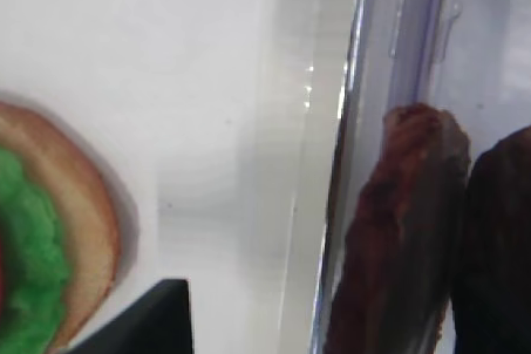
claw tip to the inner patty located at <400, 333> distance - 19 millimetres
